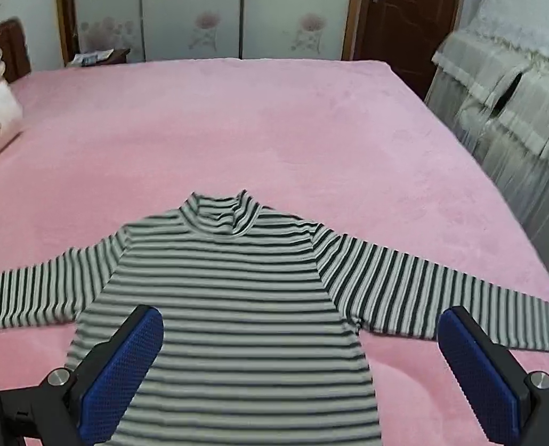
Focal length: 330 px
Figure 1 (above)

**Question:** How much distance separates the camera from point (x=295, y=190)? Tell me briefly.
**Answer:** The depth is 65.9cm.

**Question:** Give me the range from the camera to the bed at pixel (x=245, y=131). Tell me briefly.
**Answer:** Maybe 84.8cm.

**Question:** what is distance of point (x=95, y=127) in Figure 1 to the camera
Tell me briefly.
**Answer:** Estimated at 88.8cm.

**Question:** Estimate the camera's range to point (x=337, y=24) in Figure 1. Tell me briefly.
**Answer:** About 181.8cm.

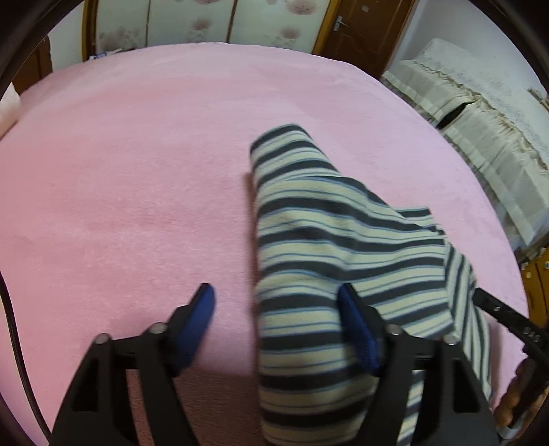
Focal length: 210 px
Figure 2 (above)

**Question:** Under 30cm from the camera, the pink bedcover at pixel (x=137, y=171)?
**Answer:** yes

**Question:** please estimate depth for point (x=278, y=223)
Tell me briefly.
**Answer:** I'd estimate 13.4cm.

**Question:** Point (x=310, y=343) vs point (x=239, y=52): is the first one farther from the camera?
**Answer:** no

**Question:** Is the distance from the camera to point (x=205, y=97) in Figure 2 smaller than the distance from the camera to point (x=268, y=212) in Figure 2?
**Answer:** no

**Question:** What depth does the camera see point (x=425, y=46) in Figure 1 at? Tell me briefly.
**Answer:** Maybe 236.8cm.

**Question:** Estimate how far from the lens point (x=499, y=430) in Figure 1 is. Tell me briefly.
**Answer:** 5.8cm or so.

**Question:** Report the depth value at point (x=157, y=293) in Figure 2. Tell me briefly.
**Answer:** I'd estimate 13.5cm.

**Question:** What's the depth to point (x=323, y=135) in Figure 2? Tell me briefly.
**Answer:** 30.0cm or so.

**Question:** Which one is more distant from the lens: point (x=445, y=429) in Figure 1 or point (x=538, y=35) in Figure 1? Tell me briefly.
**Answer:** Point (x=538, y=35) in Figure 1, it's more distant.

